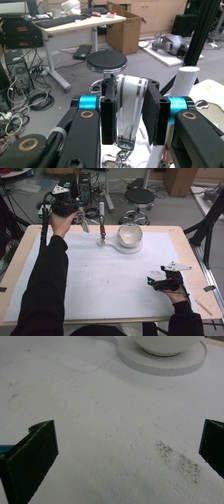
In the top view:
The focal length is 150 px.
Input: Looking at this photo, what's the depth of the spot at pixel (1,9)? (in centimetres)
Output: 207.8 centimetres.
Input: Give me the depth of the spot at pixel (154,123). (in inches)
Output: 3.2 inches.
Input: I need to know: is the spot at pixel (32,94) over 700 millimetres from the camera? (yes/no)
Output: Yes.
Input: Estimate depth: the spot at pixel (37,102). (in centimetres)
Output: 134.8 centimetres.
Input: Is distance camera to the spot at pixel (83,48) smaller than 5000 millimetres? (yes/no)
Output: Yes.
